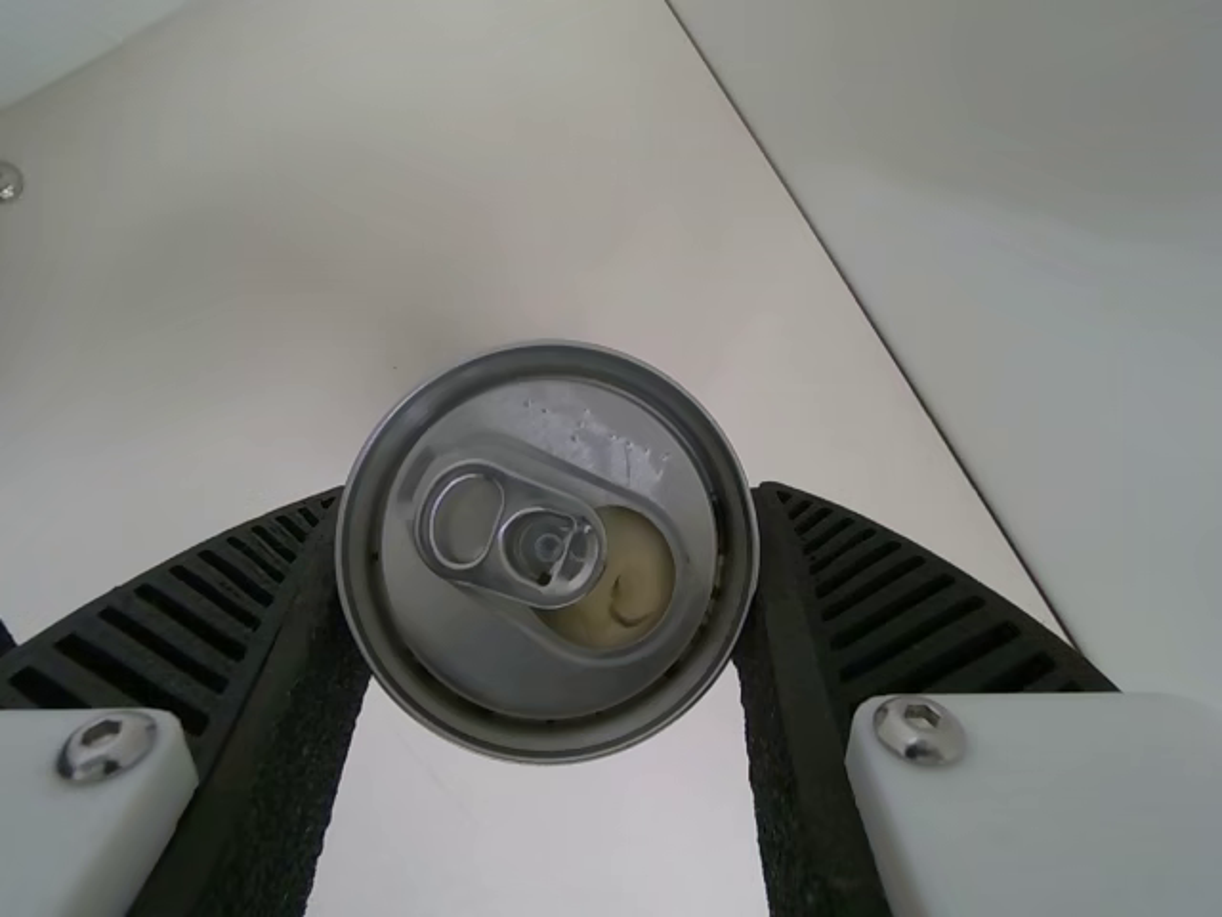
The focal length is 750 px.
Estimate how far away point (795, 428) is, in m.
0.257
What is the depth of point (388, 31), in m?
0.248
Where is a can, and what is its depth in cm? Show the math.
Position in the image: (548, 539)
Endpoints: (361, 647), (735, 460)
Size in pixels = sqrt((735 - 361)^2 + (647 - 460)^2) = 418 px
True size: about 5.4 cm
Depth = focal length * true size / size in pixels = 750 * 5.4 / 418 = 9.7 cm
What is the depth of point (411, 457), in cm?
10.0
